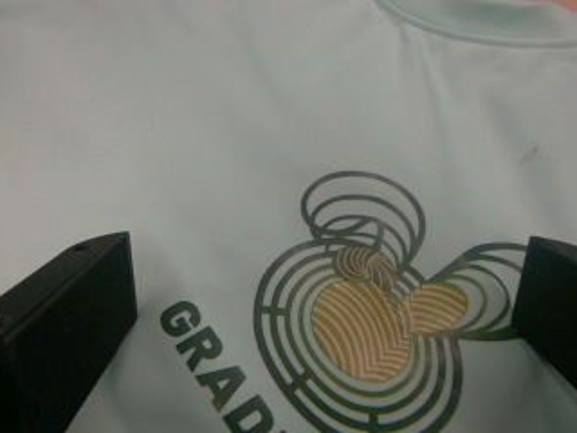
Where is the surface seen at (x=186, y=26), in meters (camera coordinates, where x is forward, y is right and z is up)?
(0.143, -0.037, 0.070)

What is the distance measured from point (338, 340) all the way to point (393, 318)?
0.048 feet

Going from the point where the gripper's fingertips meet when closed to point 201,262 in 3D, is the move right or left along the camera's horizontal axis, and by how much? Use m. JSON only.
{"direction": "left", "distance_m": 0.030}

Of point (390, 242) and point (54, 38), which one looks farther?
point (54, 38)

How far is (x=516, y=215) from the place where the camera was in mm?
108

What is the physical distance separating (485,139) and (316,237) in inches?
2.46

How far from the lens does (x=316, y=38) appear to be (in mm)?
140

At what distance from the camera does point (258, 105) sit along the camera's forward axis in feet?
0.410

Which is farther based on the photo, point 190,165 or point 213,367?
point 190,165

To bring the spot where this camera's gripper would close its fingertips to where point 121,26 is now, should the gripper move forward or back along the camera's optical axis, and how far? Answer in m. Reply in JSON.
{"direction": "forward", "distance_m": 0.030}

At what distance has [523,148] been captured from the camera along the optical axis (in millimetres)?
119

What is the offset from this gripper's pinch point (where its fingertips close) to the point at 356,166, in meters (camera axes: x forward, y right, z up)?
(0.002, 0.012, 0.021)

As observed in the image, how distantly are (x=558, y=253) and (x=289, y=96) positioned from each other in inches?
3.44

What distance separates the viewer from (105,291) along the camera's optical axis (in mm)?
70

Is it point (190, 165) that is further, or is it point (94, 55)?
point (94, 55)

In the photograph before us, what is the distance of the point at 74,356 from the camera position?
0.062m

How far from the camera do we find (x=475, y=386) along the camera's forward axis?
87mm

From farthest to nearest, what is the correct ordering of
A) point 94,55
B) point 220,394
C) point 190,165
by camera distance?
point 94,55
point 190,165
point 220,394

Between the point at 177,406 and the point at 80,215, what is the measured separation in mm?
57

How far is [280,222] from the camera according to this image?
0.346ft

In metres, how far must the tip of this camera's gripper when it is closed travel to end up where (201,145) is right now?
0.044

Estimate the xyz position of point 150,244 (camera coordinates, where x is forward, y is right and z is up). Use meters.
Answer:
(0.102, -0.036, -0.007)

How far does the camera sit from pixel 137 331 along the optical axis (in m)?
0.092

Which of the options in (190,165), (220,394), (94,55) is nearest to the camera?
(220,394)

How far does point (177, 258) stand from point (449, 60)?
0.113 meters

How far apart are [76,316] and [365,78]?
0.362ft

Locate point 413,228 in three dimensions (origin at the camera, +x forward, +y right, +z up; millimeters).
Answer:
(105, 34, -3)
